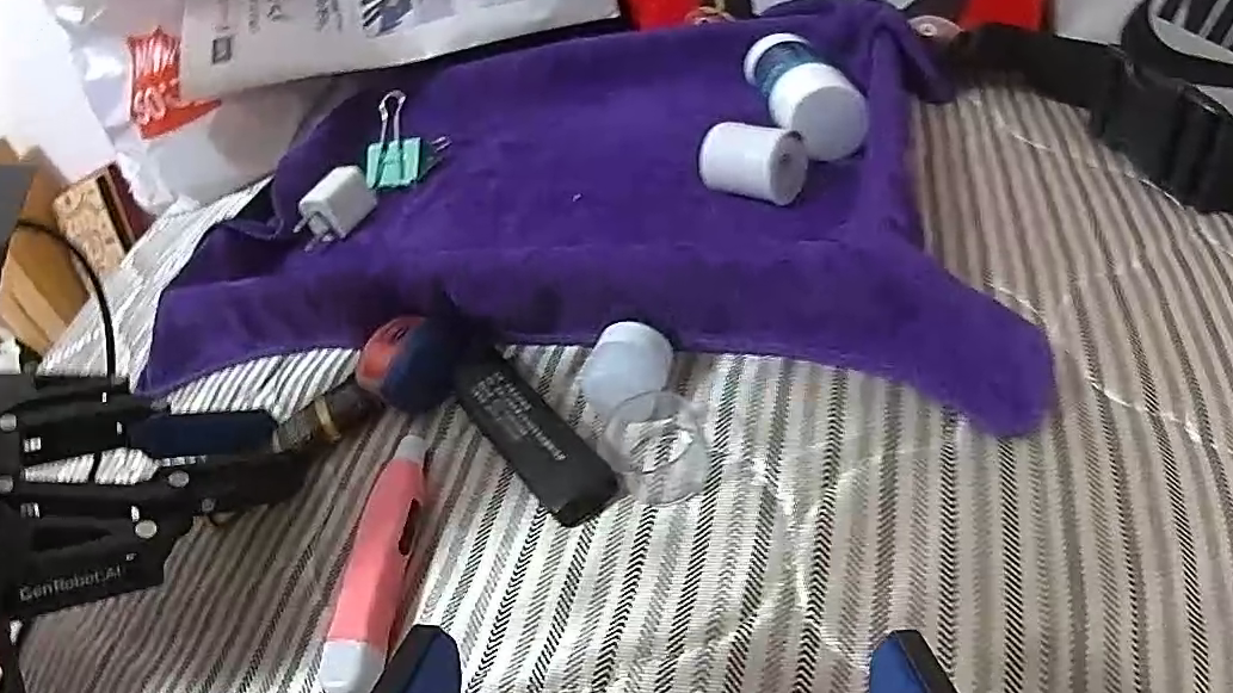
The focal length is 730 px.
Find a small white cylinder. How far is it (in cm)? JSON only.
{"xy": [758, 164], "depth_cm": 25.2}
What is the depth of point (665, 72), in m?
0.349
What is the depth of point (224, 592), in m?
0.213
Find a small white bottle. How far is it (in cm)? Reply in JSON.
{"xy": [812, 98], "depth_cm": 25.9}
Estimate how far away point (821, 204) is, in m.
0.263
